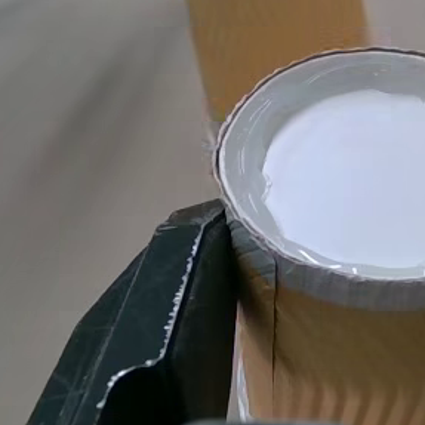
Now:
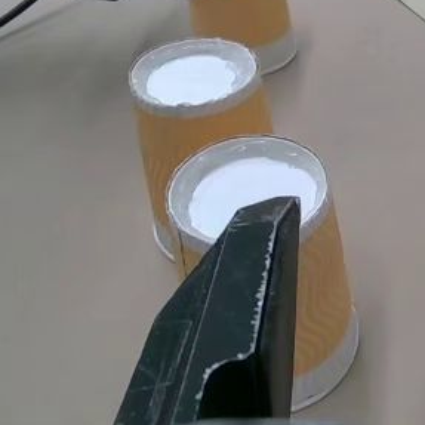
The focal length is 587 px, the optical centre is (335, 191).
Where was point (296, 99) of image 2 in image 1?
out of view
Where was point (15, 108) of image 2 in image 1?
[51, 11]
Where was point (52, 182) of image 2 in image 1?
[92, 86]
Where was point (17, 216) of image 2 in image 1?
[52, 124]
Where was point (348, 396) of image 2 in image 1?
out of view
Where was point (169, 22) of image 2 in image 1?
out of view
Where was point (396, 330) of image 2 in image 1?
out of view
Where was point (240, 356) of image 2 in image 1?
on the gripper
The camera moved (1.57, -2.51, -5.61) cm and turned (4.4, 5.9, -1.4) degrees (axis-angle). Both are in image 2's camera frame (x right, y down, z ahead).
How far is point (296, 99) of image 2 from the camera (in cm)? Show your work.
In image 1: out of view, so can't triangulate
Depth by eye: about 36.1 cm
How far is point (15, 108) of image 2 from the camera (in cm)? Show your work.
In image 1: (51, 11)
Lens distortion: small
Corrected for the turn = (51, 11) rotated by (-4.4, -5.9, 1.4) degrees = (-16, 43)
Parallax in y = 43 - 108 = -65 px
Pixels from centre = 43 - 191 = -148 px
Depth = (focal length * move down - pixels from centre * move ahead) / parallax = (587 * (-2.51) - (-148) * (-5.61)) / (-65) = (-1473.37 - 830.28) / (-65) = -2303.65 / (-65) = 35.4 cm
